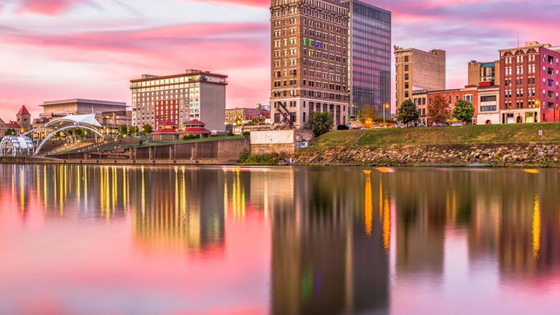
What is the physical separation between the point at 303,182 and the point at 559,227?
35448 millimetres

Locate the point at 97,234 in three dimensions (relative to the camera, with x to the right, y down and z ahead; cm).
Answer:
(-733, 311, 2247)

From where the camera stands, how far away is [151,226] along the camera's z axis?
2463 centimetres

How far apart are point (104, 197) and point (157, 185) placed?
604 inches

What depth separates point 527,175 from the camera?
225ft

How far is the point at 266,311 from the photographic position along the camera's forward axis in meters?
11.8

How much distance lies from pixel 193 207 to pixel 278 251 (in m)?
15.2

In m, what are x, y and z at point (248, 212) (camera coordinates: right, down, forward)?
(-1.68, 2.99, 30.31)

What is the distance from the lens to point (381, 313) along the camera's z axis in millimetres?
11596

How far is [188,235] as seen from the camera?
71.7 feet

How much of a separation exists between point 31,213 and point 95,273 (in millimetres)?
17608

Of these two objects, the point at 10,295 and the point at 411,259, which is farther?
the point at 411,259

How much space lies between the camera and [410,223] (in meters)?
25.4

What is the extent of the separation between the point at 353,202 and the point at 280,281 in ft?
69.6

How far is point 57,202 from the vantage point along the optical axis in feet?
122

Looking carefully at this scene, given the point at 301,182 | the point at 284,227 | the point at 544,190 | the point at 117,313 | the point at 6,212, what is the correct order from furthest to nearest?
the point at 301,182, the point at 544,190, the point at 6,212, the point at 284,227, the point at 117,313

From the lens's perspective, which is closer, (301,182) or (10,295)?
(10,295)

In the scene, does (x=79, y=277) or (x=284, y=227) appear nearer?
(x=79, y=277)

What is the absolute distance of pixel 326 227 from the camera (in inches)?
946

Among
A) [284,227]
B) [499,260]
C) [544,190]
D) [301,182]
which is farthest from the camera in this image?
[301,182]

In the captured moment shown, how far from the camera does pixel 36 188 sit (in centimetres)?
5270

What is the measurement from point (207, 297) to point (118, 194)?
105ft

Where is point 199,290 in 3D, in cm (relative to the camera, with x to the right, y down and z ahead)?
(-192, 318, 1342)
